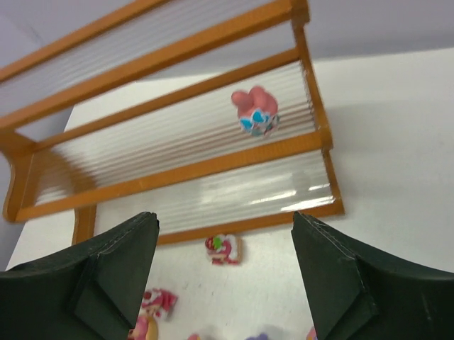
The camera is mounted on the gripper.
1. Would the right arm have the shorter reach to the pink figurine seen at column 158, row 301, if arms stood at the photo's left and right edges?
no
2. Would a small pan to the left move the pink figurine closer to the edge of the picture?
no
